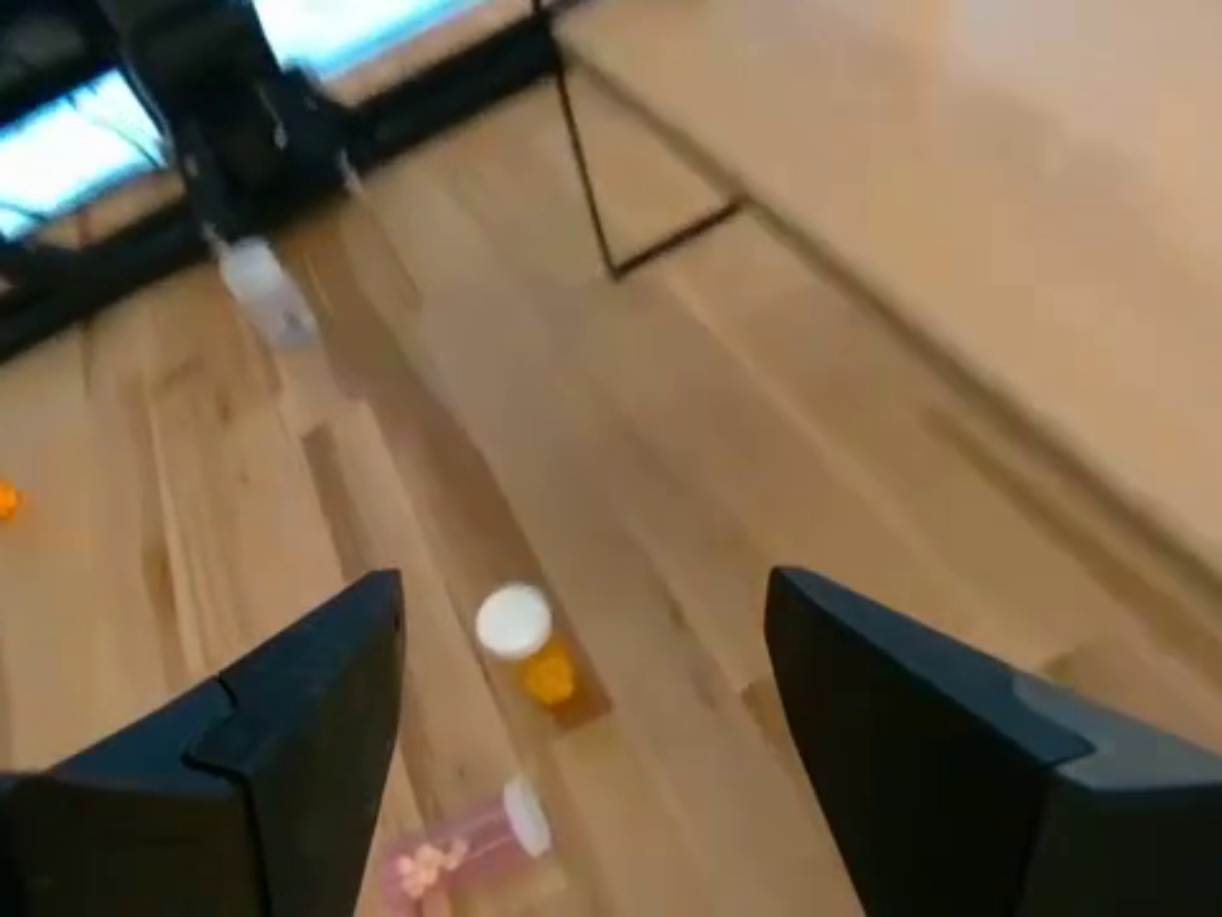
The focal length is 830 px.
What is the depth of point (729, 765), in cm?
30.0
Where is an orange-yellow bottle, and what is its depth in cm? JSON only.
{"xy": [518, 635], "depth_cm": 28.9}
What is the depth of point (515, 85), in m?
0.62
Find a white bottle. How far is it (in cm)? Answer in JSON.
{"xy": [263, 289], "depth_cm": 48.5}
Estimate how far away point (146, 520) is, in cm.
46.4
